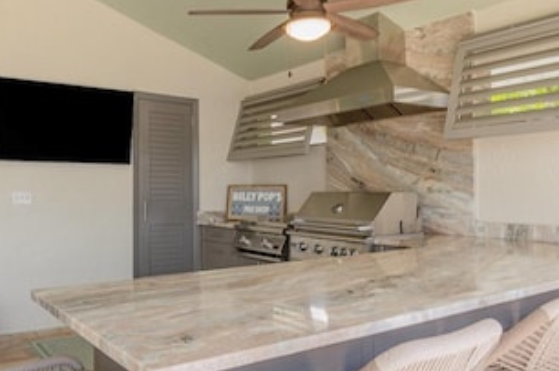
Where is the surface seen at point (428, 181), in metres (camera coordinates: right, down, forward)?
(1.13, -0.03, 4.00)

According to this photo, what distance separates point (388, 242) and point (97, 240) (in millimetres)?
2704

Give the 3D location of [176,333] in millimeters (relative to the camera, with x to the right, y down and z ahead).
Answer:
(-242, 342, 1164)

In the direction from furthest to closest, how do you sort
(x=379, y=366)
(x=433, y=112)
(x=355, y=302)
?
(x=433, y=112) → (x=355, y=302) → (x=379, y=366)

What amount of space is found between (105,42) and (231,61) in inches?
51.4

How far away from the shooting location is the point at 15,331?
13.9ft

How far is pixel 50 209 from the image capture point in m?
4.43

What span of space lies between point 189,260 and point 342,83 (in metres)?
2.61

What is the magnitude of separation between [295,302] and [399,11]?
296cm

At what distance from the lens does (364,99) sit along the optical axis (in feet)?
11.5

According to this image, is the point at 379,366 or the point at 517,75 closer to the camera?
the point at 379,366

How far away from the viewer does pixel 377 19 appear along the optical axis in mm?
3934

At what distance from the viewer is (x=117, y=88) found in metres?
4.79

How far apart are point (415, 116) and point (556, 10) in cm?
113

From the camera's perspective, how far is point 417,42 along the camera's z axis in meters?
3.96

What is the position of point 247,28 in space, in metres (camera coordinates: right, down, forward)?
(-0.30, -1.42, 4.58)

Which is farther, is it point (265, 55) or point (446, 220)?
point (265, 55)

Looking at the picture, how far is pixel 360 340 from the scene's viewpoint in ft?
5.64

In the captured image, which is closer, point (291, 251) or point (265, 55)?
point (291, 251)

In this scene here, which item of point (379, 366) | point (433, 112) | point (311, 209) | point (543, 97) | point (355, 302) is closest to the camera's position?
point (379, 366)

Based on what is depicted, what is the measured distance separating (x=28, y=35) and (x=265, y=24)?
2.08 metres

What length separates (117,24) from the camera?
15.7 feet

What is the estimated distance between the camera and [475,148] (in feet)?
12.2
